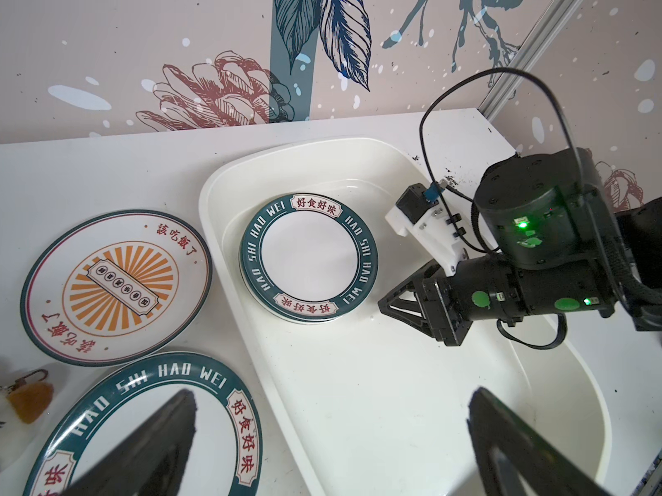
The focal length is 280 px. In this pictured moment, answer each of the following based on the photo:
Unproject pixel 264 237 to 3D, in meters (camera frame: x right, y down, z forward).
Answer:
(-0.090, -0.013, 0.376)

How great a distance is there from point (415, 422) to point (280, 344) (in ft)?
0.587

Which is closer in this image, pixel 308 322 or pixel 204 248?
pixel 308 322

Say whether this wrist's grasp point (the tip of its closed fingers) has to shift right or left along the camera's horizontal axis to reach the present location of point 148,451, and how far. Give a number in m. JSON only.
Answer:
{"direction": "left", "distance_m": 0.046}

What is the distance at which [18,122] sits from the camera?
0.382 meters

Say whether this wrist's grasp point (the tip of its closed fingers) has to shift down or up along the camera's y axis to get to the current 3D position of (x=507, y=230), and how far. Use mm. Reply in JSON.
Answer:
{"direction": "up", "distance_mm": 61}

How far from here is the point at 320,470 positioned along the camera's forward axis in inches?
11.31

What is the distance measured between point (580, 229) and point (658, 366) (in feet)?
1.708

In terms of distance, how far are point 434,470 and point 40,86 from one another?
65.9 cm

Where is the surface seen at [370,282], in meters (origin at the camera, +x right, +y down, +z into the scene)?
(0.052, 0.042, 0.372)

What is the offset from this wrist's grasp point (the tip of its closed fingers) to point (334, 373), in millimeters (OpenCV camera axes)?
(5, 91, 241)

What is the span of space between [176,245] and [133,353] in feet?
0.418

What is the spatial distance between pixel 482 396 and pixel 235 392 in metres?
0.271

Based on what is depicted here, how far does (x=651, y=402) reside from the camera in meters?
0.434

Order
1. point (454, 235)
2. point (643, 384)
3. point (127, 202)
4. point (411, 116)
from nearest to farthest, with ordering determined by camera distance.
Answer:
point (454, 235) → point (127, 202) → point (643, 384) → point (411, 116)

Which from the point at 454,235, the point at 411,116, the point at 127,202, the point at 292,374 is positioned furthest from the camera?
the point at 411,116

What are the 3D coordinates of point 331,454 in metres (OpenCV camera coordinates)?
(0.000, 0.202, 0.296)

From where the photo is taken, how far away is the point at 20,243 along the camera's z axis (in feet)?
1.064

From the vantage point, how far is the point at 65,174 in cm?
38.1

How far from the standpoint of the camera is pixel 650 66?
0.527m

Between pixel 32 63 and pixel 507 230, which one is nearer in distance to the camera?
pixel 507 230

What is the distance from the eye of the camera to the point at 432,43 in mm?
584

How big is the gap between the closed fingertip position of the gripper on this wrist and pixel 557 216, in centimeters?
18.5

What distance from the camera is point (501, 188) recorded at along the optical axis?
0.199 meters

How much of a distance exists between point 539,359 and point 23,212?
665mm

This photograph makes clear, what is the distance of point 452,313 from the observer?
26.6cm

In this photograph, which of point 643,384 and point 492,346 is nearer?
point 492,346
